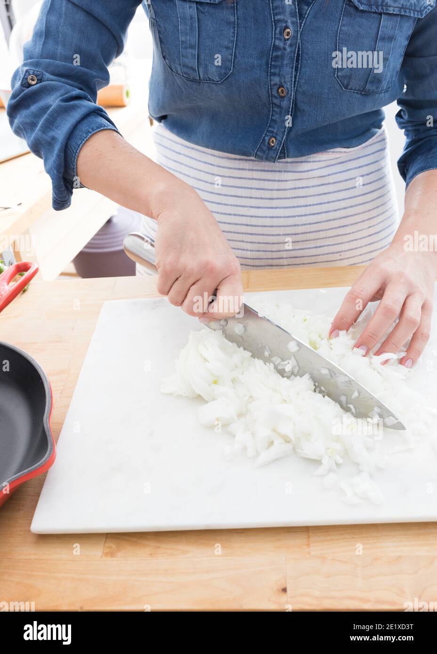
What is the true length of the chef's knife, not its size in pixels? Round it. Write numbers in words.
thirty-one centimetres
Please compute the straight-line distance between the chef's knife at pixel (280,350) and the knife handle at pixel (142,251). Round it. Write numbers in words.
twenty centimetres
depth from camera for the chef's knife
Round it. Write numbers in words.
seventy-four centimetres
